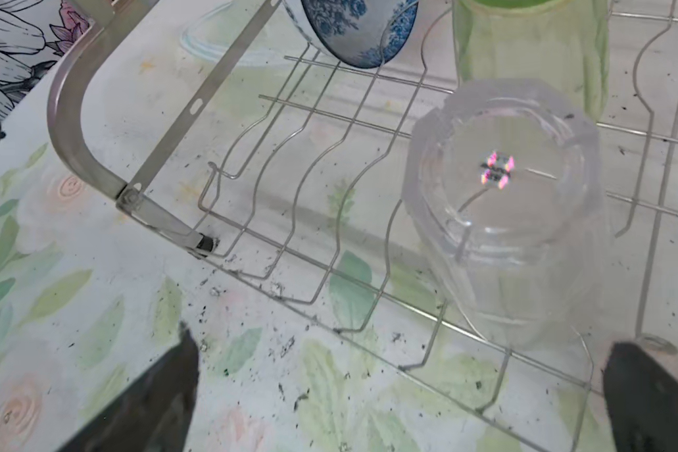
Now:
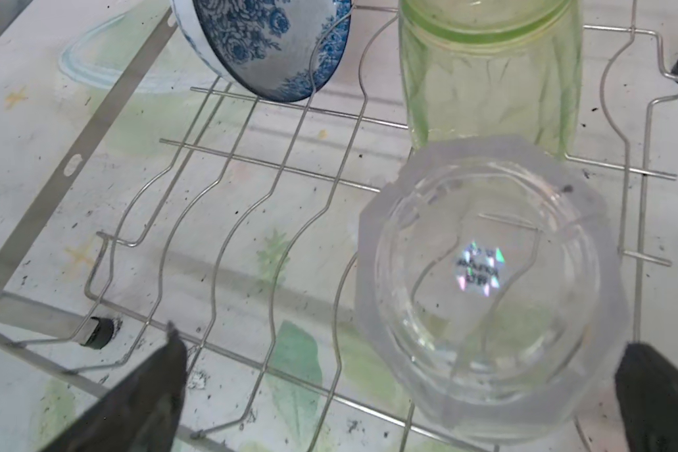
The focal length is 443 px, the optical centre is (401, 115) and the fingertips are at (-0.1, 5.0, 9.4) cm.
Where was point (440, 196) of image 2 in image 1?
[472, 113]
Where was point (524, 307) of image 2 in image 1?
[526, 196]
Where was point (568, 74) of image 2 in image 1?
[589, 39]
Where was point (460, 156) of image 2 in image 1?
[489, 85]
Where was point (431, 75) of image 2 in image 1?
[475, 35]
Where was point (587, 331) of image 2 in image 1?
[573, 219]
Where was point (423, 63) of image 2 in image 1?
[469, 26]
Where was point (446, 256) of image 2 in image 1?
[473, 162]
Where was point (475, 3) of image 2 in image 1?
out of view
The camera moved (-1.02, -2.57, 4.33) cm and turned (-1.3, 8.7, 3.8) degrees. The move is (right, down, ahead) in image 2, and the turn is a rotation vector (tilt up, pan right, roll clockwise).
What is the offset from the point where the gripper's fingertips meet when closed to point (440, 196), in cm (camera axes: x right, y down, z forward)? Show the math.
Same point in image 1: (472, 113)
Lens distortion: small
With the camera's turn undone = (472, 113) rotated by (1.3, -8.7, -3.8) degrees = (404, 101)
Disparity in y = 101 − 196 = -95 px
Pixels from centre = 101 − 115 = -14 px
Depth = (focal length × move down − pixels from centre × move ahead) ÷ disparity = (443 × (-2.57) − (-14) × 4.33) ÷ (-95) = (-1138.51 − (-60.62)) ÷ (-95) = -1077.89 ÷ (-95) = 11.3 cm
Right of the camera = (x − centre x) × depth ÷ focal length = (440 − 401) × 11.3 ÷ 443 = 1.0 cm
Down from the camera = (y − centre y) × depth ÷ focal length = (196 − 115) × 11.3 ÷ 443 = 2.1 cm
From the fingertips = (right, down, depth) − fingertips = (1.0, 2.1, 11.3) − (-0.1, 5.0, 9.4) = (1.1, -2.9, 1.9) cm
Between the fingers? no
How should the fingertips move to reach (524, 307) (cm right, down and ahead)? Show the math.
Same point in image 1: (526, 196)
Lens distortion: small
With the camera's turn undone = (526, 196) rotated by (1.3, -8.7, -3.8) degrees = (460, 177)
Disparity in y = 177 − 307 = -130 px
Pixels from centre = 177 − 115 = 62 px
Depth = (focal length × move down − pixels from centre × move ahead) ÷ disparity = (443 × (-2.57) − 62 × 4.33) ÷ (-130) = (-1138.51 − 268.46) ÷ (-130) = -1406.97 ÷ (-130) = 10.8 cm
Right of the camera ≈ 3.0 cm
Down from the camera ≈ 4.4 cm
From the fingertips = (right, down, depth) − fingertips = (3.0, 4.4, 10.8) − (-0.1, 5.0, 9.4) = (3.1, -0.6, 1.4) cm
Between the fingers? maybe
